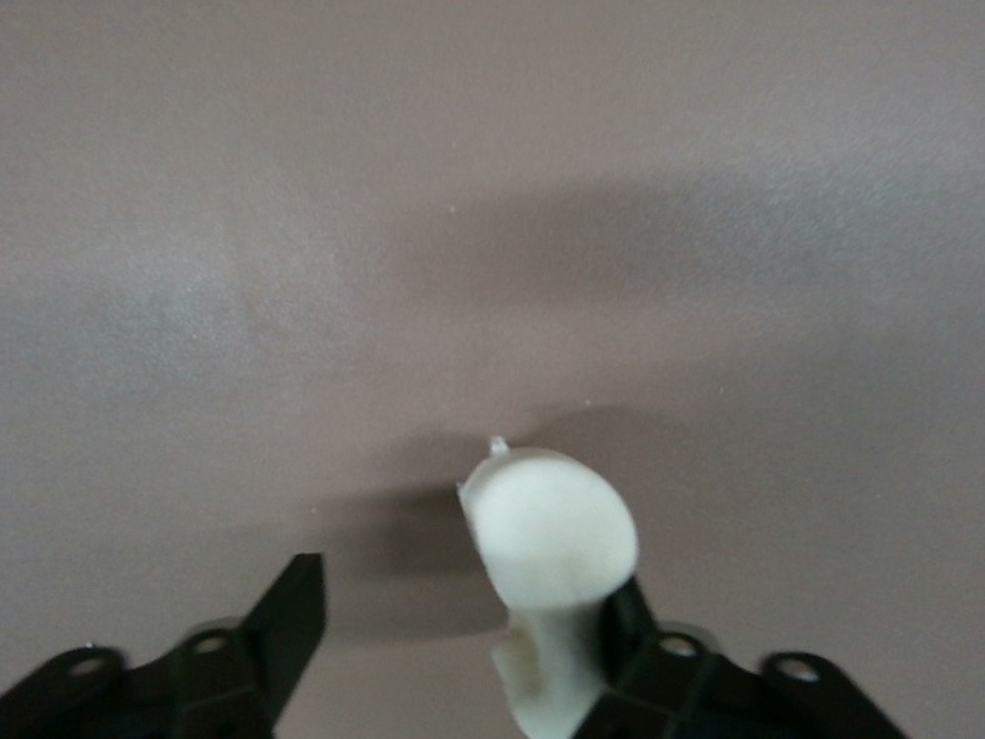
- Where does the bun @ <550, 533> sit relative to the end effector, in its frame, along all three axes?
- That's 2.2 centimetres to the right, 3.0 centimetres up and 3.0 centimetres back.
